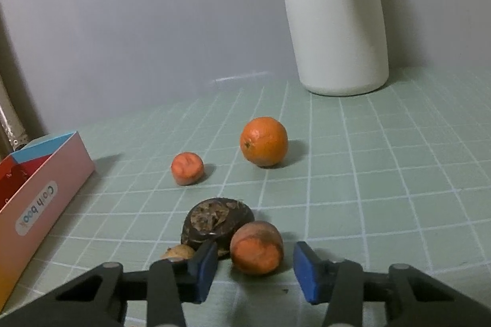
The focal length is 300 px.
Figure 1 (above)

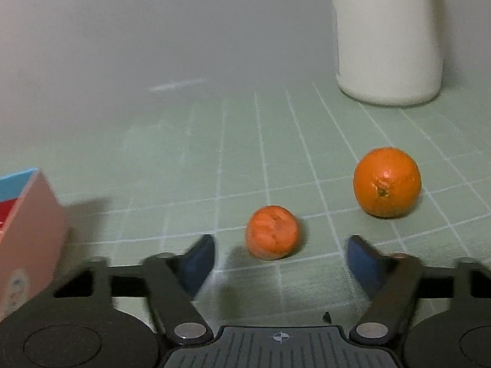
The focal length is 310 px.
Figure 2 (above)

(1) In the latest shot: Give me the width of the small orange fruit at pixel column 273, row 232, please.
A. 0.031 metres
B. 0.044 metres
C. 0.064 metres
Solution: A
